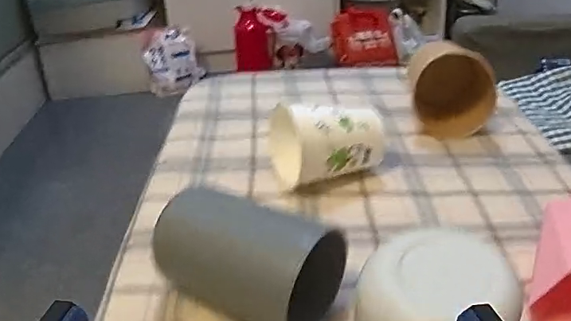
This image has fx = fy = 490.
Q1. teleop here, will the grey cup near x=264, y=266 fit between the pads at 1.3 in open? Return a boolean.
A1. false

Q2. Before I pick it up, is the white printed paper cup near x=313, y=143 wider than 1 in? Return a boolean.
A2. true

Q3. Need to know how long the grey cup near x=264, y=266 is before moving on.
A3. 4.7 in

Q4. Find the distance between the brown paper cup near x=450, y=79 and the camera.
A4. 19.6 in

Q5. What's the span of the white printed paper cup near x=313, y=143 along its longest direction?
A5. 4.0 in

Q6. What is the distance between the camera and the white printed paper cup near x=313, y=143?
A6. 14.8 in

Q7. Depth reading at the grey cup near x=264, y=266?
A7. 9.8 in

